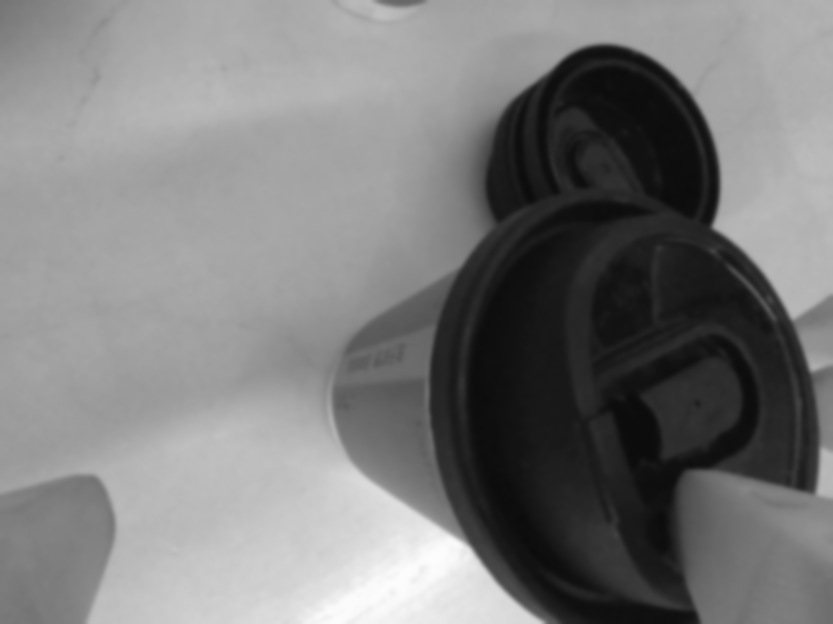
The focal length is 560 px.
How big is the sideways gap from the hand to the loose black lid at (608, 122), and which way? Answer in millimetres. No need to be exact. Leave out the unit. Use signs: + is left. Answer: -94
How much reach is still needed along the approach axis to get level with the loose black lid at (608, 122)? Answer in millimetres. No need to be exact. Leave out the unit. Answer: 176
